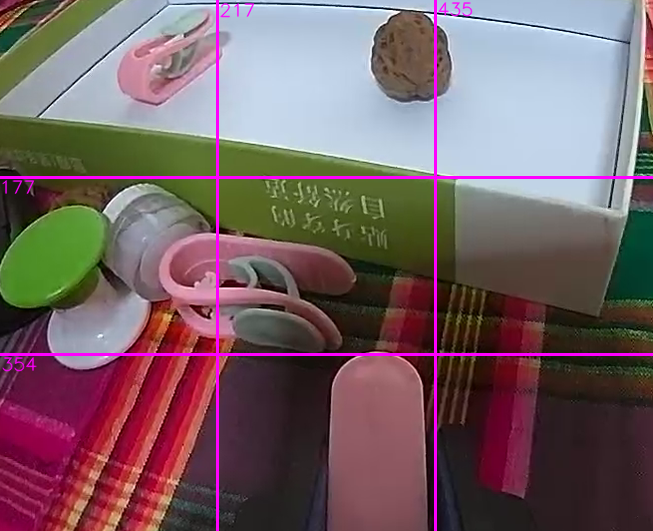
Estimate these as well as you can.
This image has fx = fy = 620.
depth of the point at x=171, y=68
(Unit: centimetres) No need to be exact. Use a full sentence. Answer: The estimated depth of the point at x=171, y=68 from the camera is 24 cm.
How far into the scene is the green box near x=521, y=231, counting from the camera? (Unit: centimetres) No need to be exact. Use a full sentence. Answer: The green box near x=521, y=231 lies at roughly 13 cm from the camera.
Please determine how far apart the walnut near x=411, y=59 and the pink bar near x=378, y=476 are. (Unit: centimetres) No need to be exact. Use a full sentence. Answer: Between the walnut near x=411, y=59 and the pink bar near x=378, y=476, the distance is 14 cm.
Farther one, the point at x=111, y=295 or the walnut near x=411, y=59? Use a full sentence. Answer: Depth comparison of the point at x=111, y=295 and the walnut near x=411, y=59: the farther is the walnut near x=411, y=59.
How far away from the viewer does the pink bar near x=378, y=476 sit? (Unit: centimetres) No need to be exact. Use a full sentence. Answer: The z-distance from the camera to the pink bar near x=378, y=476 is 11 cm.
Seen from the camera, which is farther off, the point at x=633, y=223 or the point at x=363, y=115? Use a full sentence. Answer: Out of the point at x=633, y=223 and the point at x=363, y=115, the one further from the camera is the point at x=363, y=115.
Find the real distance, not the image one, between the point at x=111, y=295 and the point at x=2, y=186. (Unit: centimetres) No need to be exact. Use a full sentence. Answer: A straight line from the point at x=111, y=295 to the point at x=2, y=186 would be 7 cm long.
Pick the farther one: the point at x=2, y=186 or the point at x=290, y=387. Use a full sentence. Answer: Of the point at x=2, y=186 and the point at x=290, y=387, the camera is farther from the point at x=2, y=186.
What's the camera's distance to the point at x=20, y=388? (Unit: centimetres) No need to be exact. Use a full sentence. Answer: From the lens, the point at x=20, y=388 is about 16 cm away.
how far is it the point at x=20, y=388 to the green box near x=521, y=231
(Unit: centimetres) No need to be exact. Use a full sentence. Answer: The vector from the point at x=20, y=388 to the green box near x=521, y=231 has a length of 14 cm.
